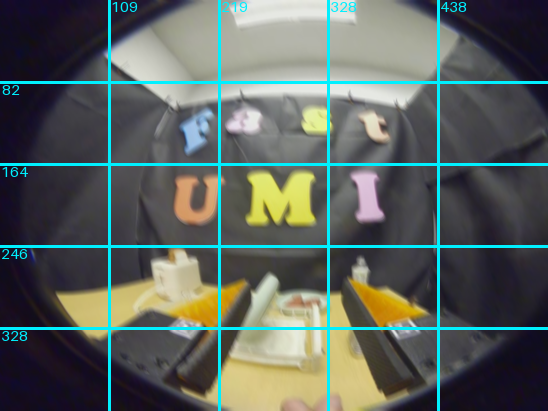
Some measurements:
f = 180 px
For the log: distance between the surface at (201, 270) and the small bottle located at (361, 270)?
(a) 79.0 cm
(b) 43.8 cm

(a) 79.0 cm

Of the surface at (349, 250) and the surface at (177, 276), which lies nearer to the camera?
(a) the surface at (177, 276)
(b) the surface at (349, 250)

(a) the surface at (177, 276)

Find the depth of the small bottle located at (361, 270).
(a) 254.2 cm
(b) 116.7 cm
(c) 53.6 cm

(c) 53.6 cm

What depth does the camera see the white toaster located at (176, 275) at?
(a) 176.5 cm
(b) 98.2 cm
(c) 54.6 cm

(c) 54.6 cm

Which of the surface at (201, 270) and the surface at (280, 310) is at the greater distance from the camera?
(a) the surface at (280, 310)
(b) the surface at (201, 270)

(b) the surface at (201, 270)

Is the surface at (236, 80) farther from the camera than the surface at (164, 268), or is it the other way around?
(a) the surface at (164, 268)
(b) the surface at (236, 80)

(b) the surface at (236, 80)

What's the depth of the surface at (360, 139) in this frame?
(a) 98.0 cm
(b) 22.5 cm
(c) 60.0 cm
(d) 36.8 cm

(a) 98.0 cm

